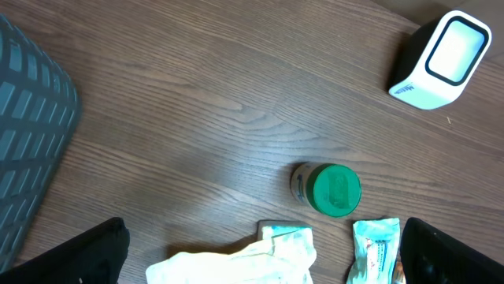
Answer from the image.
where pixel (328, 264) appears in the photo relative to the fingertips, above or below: below
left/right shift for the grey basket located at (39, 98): left by 18.7 centimetres
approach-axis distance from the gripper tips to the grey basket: 14.5 centimetres
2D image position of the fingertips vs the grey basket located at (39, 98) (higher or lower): lower
